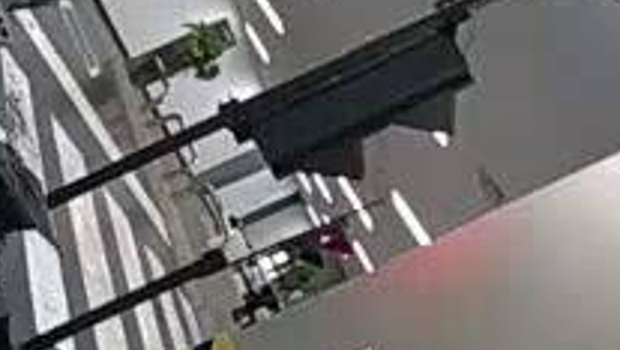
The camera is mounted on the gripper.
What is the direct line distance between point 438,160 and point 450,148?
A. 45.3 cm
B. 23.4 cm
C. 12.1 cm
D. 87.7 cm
A
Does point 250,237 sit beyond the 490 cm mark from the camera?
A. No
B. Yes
B
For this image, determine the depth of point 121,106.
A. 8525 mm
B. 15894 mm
A
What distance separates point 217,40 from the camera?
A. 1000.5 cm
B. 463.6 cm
A
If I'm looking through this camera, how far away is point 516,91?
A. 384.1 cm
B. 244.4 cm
A
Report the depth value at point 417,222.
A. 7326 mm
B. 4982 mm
A
